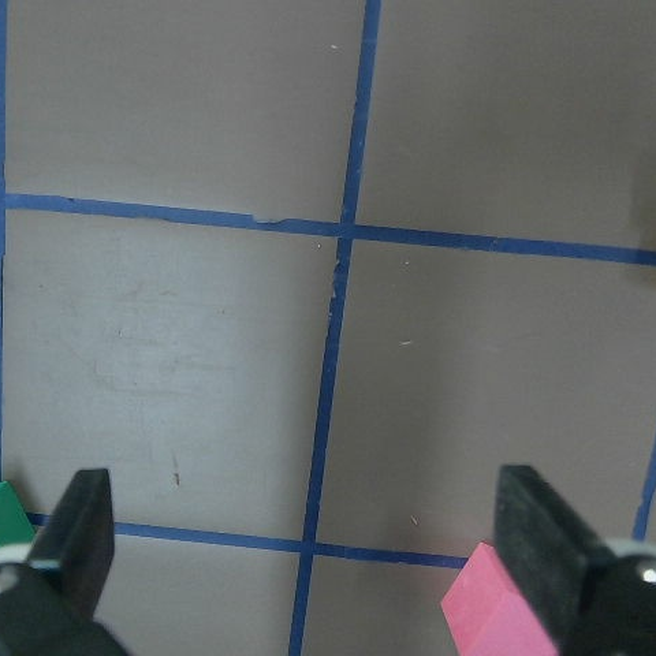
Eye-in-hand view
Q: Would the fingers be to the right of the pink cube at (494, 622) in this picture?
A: nope
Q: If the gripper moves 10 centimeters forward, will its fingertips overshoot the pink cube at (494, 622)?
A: nope
